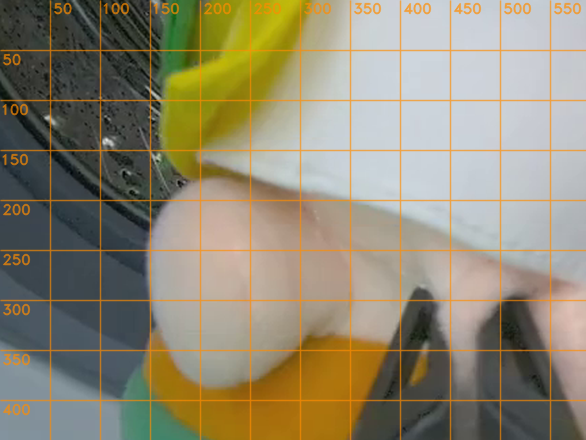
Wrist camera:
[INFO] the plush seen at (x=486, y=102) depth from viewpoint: 9.6 cm
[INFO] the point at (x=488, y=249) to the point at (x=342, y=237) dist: 2.8 cm
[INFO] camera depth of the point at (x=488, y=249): 9.5 cm
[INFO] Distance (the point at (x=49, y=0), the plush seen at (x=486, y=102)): 26.5 cm
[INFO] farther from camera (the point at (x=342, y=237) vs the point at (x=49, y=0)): the point at (x=49, y=0)
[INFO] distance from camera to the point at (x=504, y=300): 9.7 cm
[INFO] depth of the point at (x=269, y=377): 12.2 cm
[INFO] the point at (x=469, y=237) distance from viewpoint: 9.6 cm
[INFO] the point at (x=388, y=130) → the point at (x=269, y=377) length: 5.0 cm
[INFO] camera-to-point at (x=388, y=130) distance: 10.2 cm
